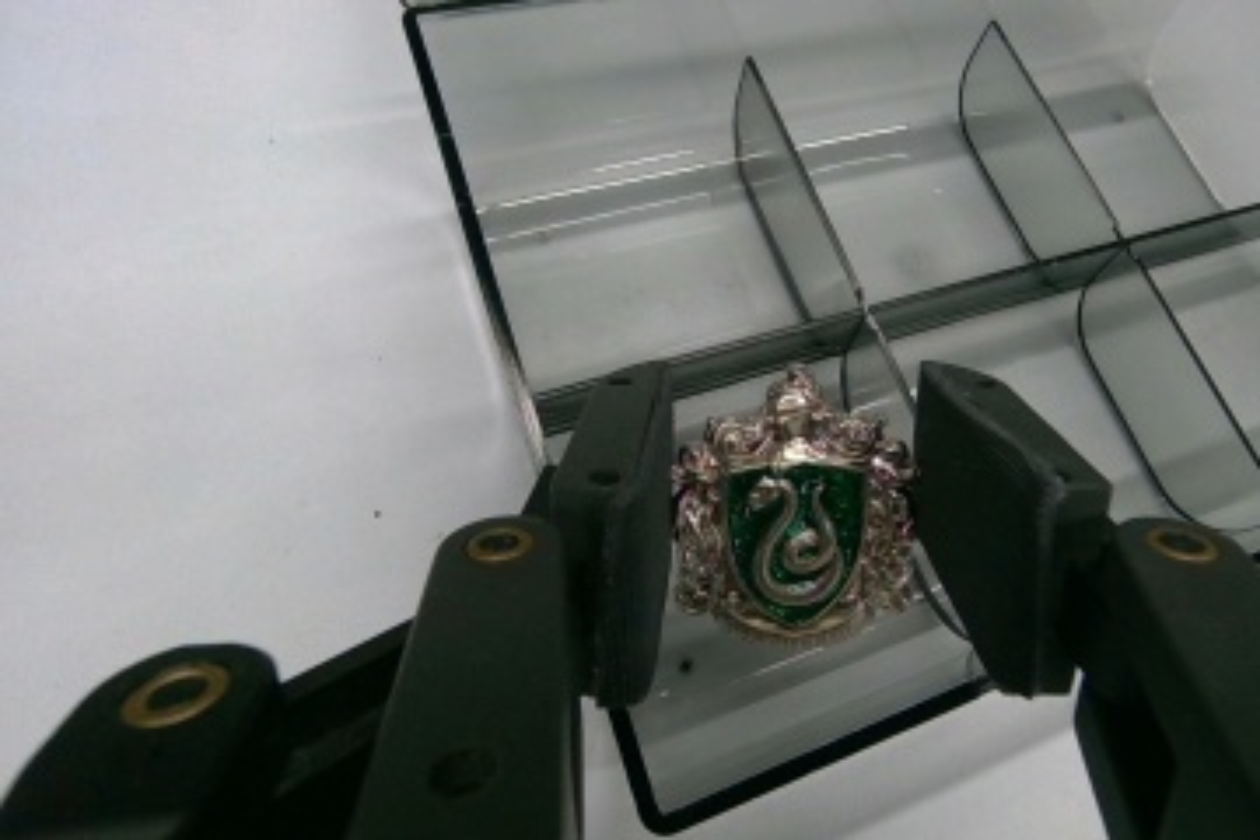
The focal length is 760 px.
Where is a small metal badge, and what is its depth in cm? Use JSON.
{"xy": [796, 474], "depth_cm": 9.4}
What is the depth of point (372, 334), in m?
0.143
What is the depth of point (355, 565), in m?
0.128
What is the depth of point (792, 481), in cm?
9.3
